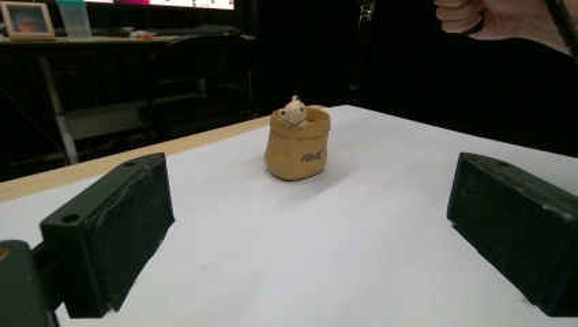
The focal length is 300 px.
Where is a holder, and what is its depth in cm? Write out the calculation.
Pixel: (297, 145)
Opposite edges: (292, 180), (302, 103)
Size in pixels = √((302 - 292)² + (180 - 103)²) = 78 px
True size ≈ 9.8 cm
Depth = focal length · true size / size in pixels = 300 · 9.8 / 78 = 37.7 cm
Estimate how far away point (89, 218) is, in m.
0.064
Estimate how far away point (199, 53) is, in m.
1.242
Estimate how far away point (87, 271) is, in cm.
6.3
